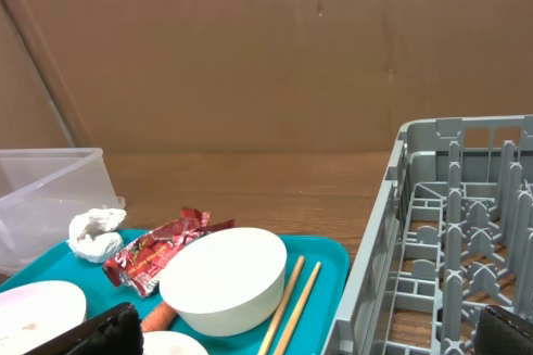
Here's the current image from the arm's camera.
Input: The bowl at pixel 221,280 is the target. Which way does the white plate at pixel 34,311 have to move in the image to reach it, right or left?
Output: right
Input: i'm wondering: would 0.4 m forward leave the fingertips short of the white plate at pixel 34,311? Yes or no?
Output: No.
Input: Is advancing the gripper 0.08 m too little to take its fingertips up to the bowl at pixel 221,280? Yes or no?
Output: Yes.
